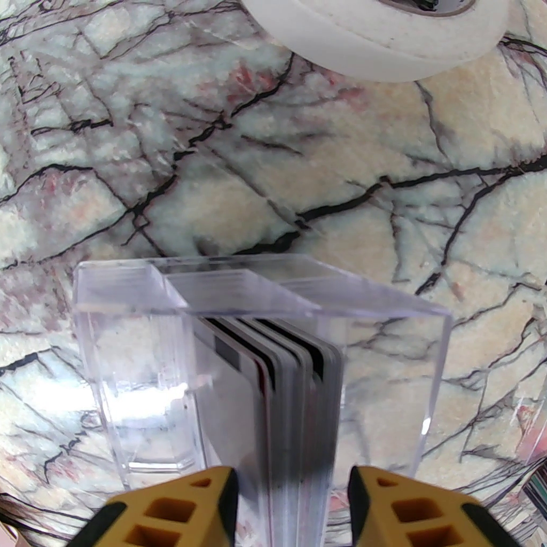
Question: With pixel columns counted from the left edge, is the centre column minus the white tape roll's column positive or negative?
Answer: negative

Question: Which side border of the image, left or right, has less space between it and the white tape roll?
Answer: right

